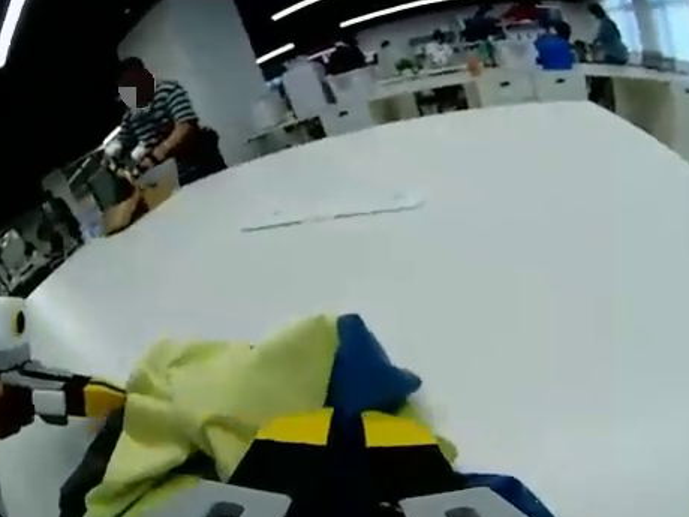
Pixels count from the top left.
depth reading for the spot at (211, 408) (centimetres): 12.9
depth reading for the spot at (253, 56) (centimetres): 306.7
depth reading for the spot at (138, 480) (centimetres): 11.9
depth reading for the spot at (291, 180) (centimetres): 64.4
